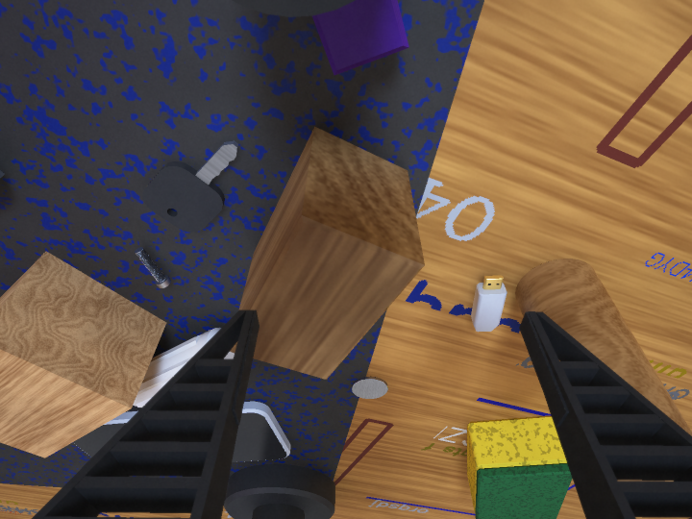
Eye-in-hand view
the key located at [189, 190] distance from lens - 6 inches
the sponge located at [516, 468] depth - 10 inches
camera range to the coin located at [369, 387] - 10 inches
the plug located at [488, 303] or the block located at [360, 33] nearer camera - The block
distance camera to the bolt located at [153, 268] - 8 inches
